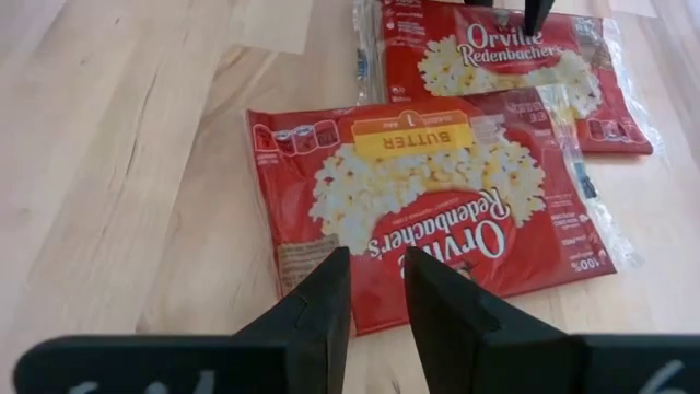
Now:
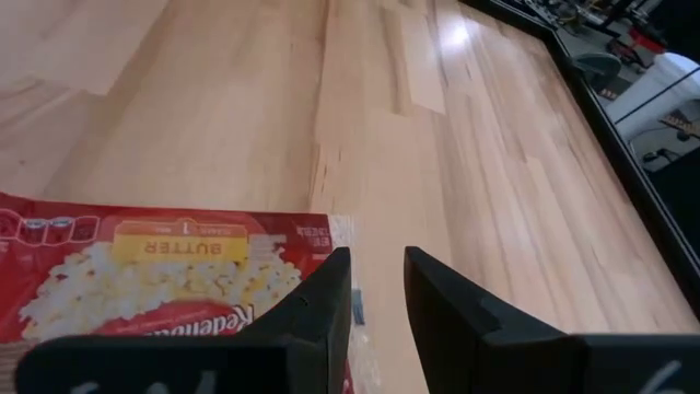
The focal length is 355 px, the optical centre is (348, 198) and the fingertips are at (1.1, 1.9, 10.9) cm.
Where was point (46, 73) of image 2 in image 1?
[245, 40]
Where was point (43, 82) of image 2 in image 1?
[246, 50]
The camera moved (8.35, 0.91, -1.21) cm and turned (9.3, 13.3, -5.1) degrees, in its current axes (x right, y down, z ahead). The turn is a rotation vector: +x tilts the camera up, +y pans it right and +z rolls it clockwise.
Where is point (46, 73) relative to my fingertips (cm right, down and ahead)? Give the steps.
Match in image 1: (245, 40)
Lens distortion: small
With the camera's turn undone = (245, 40) rotated by (-9.3, -13.3, 5.1) degrees = (170, 82)
Shift in x = 170 - 46 = 124 px
Pixels from centre = 170 - 348 = -178 px
Depth = (focal length · move right - pixels from centre · move ahead) / shift = (355 · 8.35 - (-178) · (-1.21)) / 124 = (2964.25 - 215.38) / 124 = 2748.87 / 124 = 22.2 cm
Right of the camera ≈ -19.2 cm
Down from the camera ≈ -7.9 cm
From the fingertips = (right, down, depth) - fingertips = (-19.2, -7.9, 22.2) - (1.1, 1.9, 10.9) = (-20.3, -9.8, 11.3) cm
Between the fingers? no
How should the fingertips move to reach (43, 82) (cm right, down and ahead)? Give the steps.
Match in image 1: (246, 50)
Lens distortion: small
With the camera's turn undone = (246, 50) rotated by (-9.3, -13.3, 5.1) degrees = (170, 91)
Shift in x = 170 - 43 = 127 px
Pixels from centre = 170 - 348 = -178 px
Depth = (focal length · move right - pixels from centre · move ahead) / shift = (355 · 8.35 - (-178) · (-1.21)) / 127 = (2964.25 - 215.38) / 127 = 2748.87 / 127 = 21.6 cm
Right of the camera ≈ -18.8 cm
Down from the camera ≈ -7.2 cm
From the fingertips = (right, down, depth) - fingertips = (-18.8, -7.2, 21.6) - (1.1, 1.9, 10.9) = (-19.9, -9.1, 10.7) cm
Between the fingers? no
